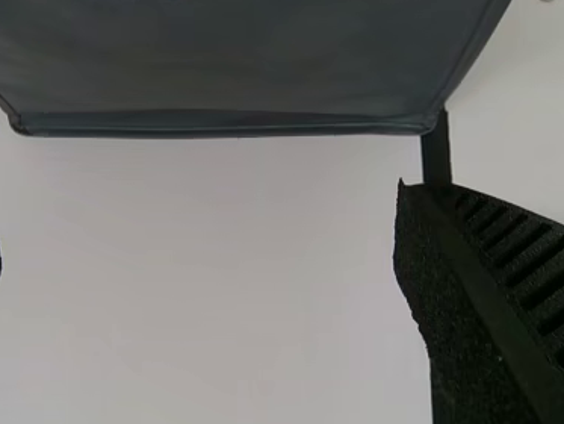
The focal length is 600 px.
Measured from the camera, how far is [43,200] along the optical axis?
398mm

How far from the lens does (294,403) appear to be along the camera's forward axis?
14.48 inches

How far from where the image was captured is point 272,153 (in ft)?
1.33

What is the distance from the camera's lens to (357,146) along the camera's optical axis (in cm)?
40.6

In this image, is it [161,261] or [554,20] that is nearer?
[161,261]

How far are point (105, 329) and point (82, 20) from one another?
20.3cm

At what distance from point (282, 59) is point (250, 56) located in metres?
0.02

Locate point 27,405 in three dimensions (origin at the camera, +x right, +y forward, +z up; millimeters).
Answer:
(-158, 366, -119)

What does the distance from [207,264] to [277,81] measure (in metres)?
0.13

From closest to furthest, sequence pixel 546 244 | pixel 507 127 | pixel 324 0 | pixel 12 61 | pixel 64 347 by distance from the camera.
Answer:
pixel 546 244
pixel 324 0
pixel 12 61
pixel 64 347
pixel 507 127

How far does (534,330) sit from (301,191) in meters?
0.32

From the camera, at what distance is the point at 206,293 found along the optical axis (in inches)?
15.08

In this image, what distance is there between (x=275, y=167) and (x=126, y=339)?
5.82 inches

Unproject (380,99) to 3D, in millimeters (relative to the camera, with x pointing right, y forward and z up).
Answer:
(59, 360, 68)

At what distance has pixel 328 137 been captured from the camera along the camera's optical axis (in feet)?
1.34

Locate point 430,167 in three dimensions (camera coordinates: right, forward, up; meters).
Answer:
(0.098, 0.403, 0.030)

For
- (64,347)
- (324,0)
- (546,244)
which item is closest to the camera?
(546,244)

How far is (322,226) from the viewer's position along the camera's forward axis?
0.39 metres

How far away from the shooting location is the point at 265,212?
39.6 centimetres

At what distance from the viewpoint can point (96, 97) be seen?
1.144ft

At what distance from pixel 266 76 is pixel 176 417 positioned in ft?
0.69

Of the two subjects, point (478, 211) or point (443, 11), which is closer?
point (478, 211)
